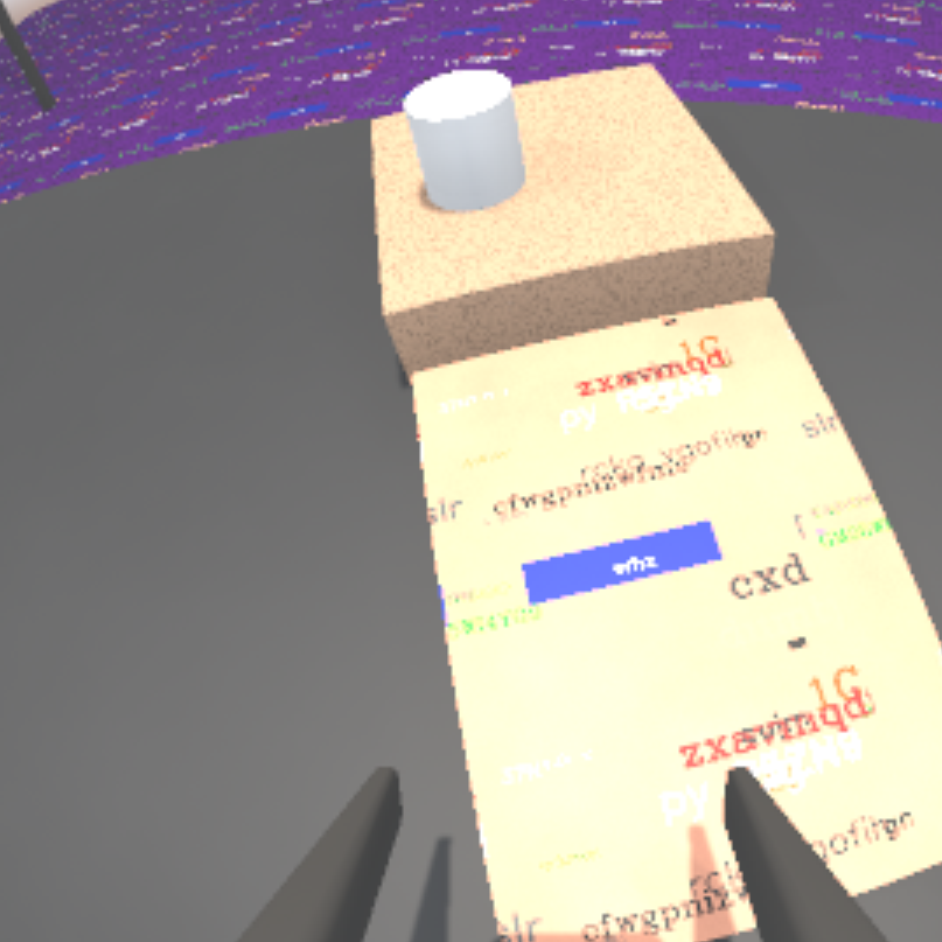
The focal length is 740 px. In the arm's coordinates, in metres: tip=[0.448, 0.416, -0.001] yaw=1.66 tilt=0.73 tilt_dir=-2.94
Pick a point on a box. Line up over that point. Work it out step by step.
Box: pixel (572, 225)
Going straight down, the gripper lands at: (582, 825)
Error right in the picture ≈ 0.002 m
Error up in the picture ≈ 0.178 m
Picture right, in the arm's axes = (cos(yaw), sin(yaw)) = (cos(1.66), sin(1.66)) = (-0.089, 0.996)
Picture up, in the arm's axes = (-sin(yaw), cos(yaw)) = (-0.996, -0.089)
Move = error right × picture right + error up × picture up = 0.002 × (-0.089, 0.996) + 0.178 × (-0.996, -0.089) = (-0.177, -0.014) m
New position = tip + move = (0.448, 0.416) + (-0.177, -0.014) = (0.271, 0.402) m
Distance to move = √((-0.177)² + (-0.014)²) = 0.178 m
Lined up already (within 0.02 m)? 0.178 ≥ 0.02, so no
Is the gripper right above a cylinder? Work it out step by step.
Cylinder: pixel (467, 138)
Going straight down, the gripper lands at: (582, 825)
Error right in the picture ≈ -0.029 m
Error up in the picture ≈ 0.191 m
Picture right, in the arm's axes = (cos(yaw), sin(yaw)) = (cos(1.66), sin(1.66)) = (-0.089, 0.996)
Picture up, in the arm's axes = (-sin(yaw), cos(yaw)) = (-0.996, -0.089)
Move = error right × picture right + error up × picture up = -0.029 × (-0.089, 0.996) + 0.191 × (-0.996, -0.089) = (-0.188, -0.046) m
New position = tip + move = (0.448, 0.416) + (-0.188, -0.046) = (0.260, 0.370) m
Distance to move = √((-0.188)² + (-0.046)²) = 0.194 m
Lined up (within 0.02 m)? 0.194 ≥ 0.02, so no
